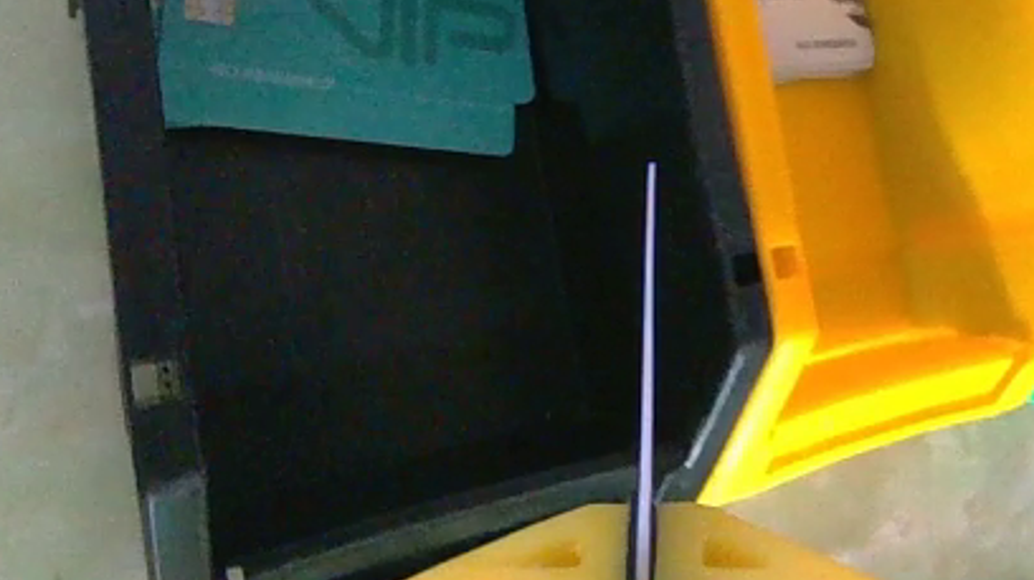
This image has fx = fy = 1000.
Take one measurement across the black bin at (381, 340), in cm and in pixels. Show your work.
True size ≈ 11.6 cm
Opposite edges: (102, 159), (717, 74)
Apparent size = sqrt((717 - 102)^2 + (159 - 74)^2) = 621 px
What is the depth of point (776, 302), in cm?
20.6
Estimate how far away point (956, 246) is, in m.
0.30
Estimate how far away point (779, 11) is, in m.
0.31
